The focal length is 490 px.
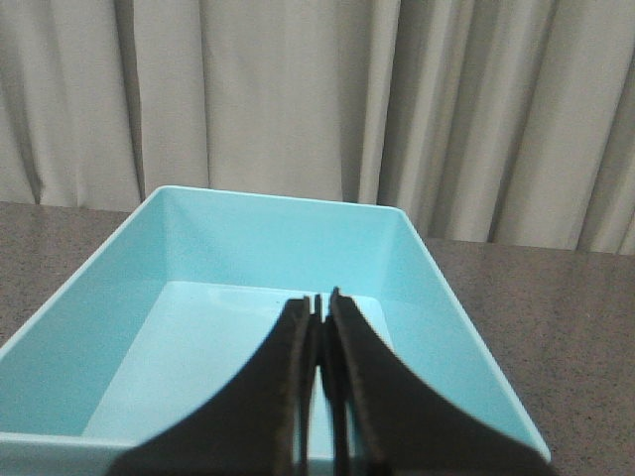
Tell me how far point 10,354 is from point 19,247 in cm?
37.7

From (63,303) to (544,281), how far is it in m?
0.544

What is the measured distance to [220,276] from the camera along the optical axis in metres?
0.503

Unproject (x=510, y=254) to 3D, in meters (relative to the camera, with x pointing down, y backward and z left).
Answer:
(0.054, -0.686, -0.269)

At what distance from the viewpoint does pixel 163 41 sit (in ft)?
1.927

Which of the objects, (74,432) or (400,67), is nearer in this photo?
(74,432)

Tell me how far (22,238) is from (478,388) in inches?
21.04

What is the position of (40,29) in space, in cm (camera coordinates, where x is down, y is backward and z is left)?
(-22.3, -58.5, 33.2)

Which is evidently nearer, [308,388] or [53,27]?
[308,388]

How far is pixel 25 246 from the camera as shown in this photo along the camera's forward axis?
55.2cm

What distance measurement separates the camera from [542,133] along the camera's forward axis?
0.678m

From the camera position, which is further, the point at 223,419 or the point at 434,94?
the point at 434,94

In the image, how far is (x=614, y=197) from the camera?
706 mm

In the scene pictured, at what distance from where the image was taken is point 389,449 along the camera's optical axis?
0.059 metres

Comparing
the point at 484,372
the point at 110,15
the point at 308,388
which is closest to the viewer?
the point at 308,388

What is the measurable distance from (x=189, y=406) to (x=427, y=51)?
503 mm

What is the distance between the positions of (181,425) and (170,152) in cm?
61.2

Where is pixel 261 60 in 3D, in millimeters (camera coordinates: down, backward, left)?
(-198, -623, 73)

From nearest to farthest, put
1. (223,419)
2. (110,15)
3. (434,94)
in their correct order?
(223,419), (110,15), (434,94)

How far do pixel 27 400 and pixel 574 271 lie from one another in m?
0.636

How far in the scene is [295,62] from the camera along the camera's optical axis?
0.618m

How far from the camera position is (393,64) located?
2.133 feet

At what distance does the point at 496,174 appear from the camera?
685 millimetres
